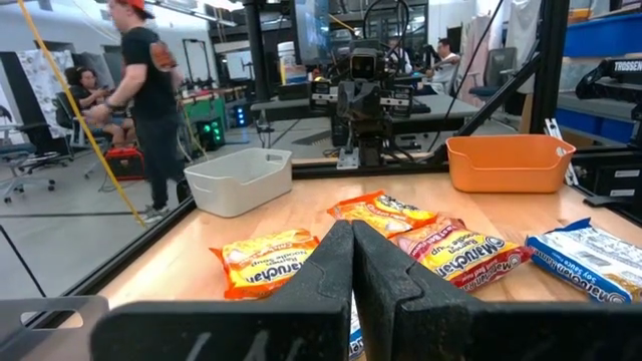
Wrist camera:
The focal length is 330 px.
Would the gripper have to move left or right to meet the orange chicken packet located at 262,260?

I'd say left.

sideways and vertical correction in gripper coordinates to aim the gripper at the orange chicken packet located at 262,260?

It's 8.4cm left and 16.3cm down in the gripper's frame.

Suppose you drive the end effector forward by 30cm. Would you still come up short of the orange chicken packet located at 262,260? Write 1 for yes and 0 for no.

0

